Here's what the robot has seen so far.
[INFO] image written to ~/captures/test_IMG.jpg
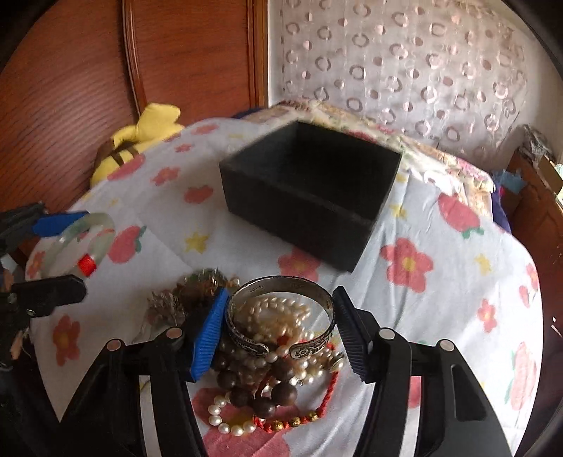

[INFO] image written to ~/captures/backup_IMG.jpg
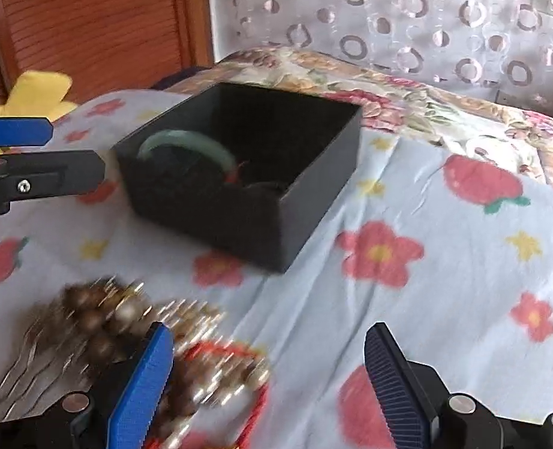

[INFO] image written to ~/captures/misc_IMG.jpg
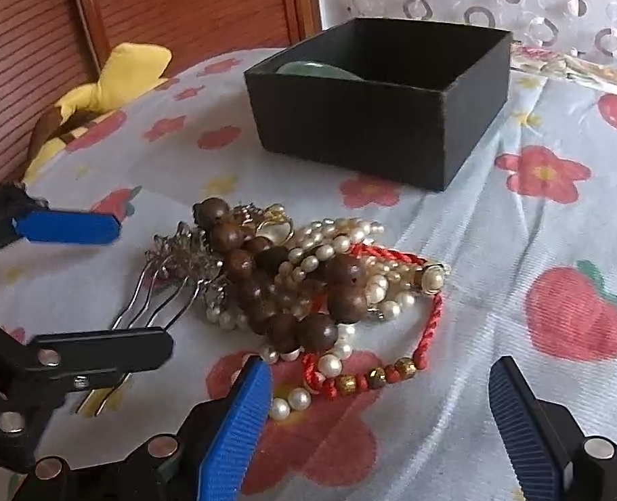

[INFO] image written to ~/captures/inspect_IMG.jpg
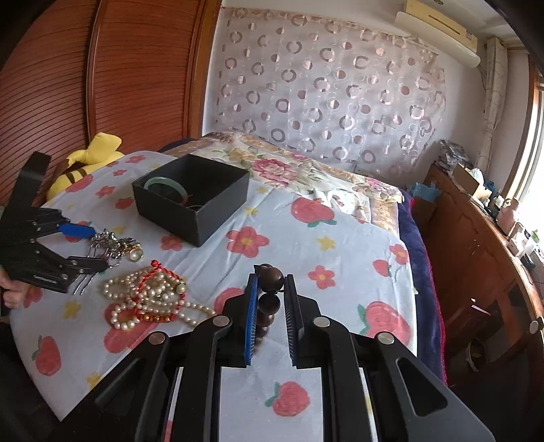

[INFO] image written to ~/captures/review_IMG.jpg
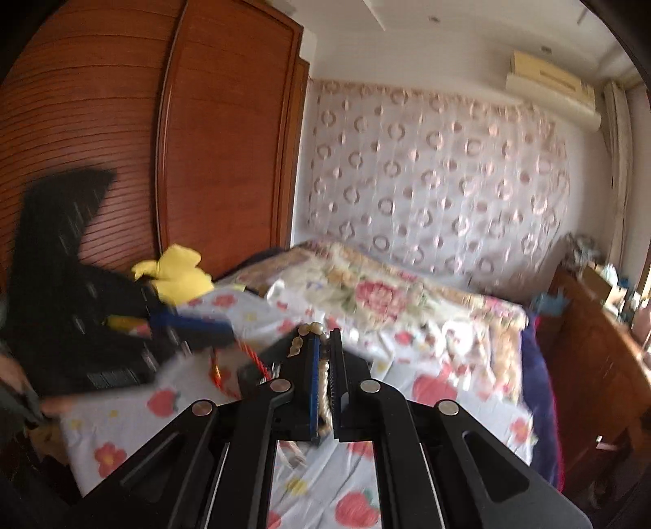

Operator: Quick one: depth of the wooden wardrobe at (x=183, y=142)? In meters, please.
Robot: 0.732
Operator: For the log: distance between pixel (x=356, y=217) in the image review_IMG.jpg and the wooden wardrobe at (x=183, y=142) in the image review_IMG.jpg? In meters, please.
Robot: 1.638
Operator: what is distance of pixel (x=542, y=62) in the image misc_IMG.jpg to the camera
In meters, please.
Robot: 1.003
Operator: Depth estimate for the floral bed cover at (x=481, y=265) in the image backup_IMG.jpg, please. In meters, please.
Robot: 0.210
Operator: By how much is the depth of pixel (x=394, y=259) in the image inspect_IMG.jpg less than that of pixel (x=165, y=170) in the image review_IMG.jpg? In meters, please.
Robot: 0.421
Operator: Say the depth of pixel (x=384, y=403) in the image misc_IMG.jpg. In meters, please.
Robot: 0.131
